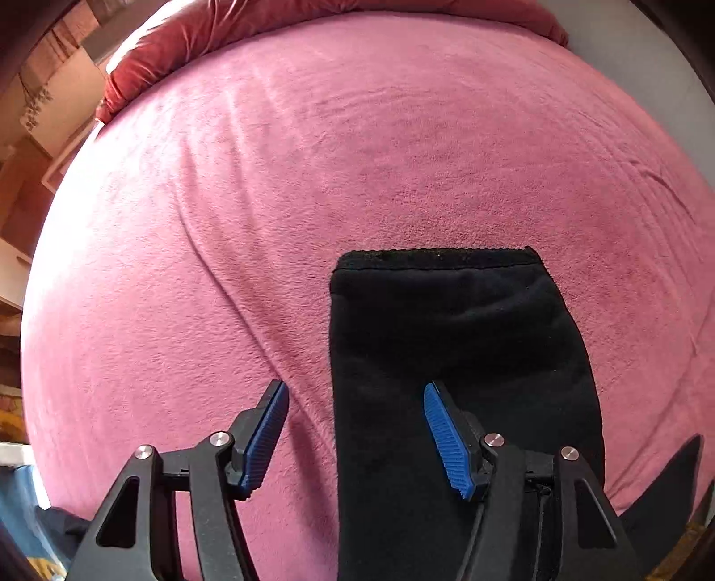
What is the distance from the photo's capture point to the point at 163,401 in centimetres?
14.2

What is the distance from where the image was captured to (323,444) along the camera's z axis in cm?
12.9

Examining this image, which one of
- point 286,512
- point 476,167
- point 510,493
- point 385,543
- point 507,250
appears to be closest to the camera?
point 510,493

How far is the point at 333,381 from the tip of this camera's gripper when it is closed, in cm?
1.2

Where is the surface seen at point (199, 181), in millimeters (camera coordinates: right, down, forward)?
(-139, -116, 196)

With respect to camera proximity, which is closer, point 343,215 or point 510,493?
point 510,493

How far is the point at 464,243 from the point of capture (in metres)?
0.155

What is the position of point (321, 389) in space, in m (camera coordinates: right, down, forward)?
(-0.018, 0.040, 0.137)

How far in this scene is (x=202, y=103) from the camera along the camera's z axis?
0.259 meters

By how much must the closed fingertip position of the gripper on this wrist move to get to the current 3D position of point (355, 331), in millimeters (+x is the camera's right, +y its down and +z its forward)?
(-1, -26, 5)

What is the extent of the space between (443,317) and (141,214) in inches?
11.07

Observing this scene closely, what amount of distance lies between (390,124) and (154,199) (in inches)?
9.20

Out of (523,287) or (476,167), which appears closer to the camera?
(523,287)

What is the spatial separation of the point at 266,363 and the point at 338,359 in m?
0.042

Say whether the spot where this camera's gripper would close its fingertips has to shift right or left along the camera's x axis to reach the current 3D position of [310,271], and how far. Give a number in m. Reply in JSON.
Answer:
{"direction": "left", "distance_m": 0.027}

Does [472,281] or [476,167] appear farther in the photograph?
[476,167]

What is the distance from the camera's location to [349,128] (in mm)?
197

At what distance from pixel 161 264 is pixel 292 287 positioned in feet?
0.389

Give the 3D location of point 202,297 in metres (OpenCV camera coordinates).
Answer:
(-0.101, -0.009, 0.160)

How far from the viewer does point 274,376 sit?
141 millimetres

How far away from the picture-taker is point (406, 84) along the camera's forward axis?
0.220 metres

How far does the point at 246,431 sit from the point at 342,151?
19.8 cm

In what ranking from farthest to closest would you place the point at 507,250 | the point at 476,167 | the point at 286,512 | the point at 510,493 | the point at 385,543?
1. the point at 476,167
2. the point at 507,250
3. the point at 286,512
4. the point at 385,543
5. the point at 510,493

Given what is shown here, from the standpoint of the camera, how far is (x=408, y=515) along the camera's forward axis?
0.100 m

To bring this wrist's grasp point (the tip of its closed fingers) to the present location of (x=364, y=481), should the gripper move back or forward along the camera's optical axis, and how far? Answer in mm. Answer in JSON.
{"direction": "back", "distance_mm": 21}

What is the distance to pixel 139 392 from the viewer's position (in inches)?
5.71

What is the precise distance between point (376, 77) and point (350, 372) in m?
0.315
